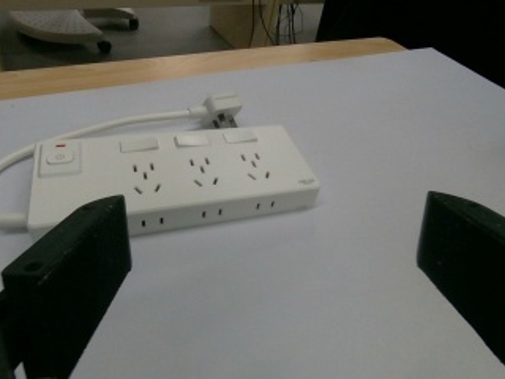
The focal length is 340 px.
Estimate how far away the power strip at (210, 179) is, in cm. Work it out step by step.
Actual size ≈ 21.1 cm
Opposite edges: (33, 192), (311, 172)
Size in pixels = sqrt((311 - 33)^2 + (192 - 172)^2) = 279 px
Depth = focal length * actual size / size in pixels = 340 * 21.1 / 279 = 25.7 cm
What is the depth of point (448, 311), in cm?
24.5
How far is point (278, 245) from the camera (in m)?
0.263
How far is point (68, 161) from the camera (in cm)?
25.2
